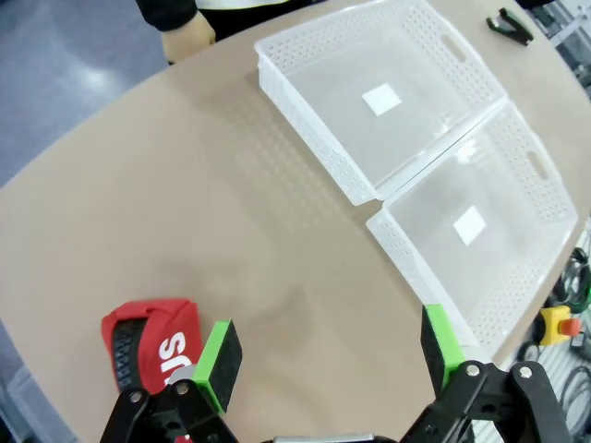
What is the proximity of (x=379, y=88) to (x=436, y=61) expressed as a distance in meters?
0.125

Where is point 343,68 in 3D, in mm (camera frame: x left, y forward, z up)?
(-65, 416, 214)

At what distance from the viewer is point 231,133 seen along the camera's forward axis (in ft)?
1.231

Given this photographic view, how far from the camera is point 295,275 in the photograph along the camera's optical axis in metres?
0.360

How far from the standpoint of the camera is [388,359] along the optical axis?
0.363m

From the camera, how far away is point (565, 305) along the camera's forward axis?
57.3 cm

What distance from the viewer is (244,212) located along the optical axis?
36.2 centimetres

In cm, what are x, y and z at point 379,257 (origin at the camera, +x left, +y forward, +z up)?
(-9.8, 38.2, -3.6)

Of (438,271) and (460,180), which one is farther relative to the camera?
(460,180)

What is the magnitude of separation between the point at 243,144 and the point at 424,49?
0.326 metres

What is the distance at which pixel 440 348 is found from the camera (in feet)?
0.313

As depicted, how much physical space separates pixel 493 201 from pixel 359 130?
22.6 cm

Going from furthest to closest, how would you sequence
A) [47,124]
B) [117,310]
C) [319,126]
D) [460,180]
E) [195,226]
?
1. [47,124]
2. [460,180]
3. [195,226]
4. [319,126]
5. [117,310]

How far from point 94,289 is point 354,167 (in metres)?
0.301

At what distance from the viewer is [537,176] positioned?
1.334 ft

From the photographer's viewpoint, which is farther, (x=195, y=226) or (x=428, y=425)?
(x=195, y=226)

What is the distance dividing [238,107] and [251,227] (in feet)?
0.483

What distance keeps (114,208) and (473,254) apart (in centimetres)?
44.8

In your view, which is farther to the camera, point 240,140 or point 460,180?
point 460,180

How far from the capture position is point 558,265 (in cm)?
44.4

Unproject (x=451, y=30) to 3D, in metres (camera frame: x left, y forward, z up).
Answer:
(-0.223, 0.388, 0.282)

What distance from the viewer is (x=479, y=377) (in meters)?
0.077

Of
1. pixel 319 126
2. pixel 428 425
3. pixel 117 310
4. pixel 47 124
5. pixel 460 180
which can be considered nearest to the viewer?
pixel 428 425
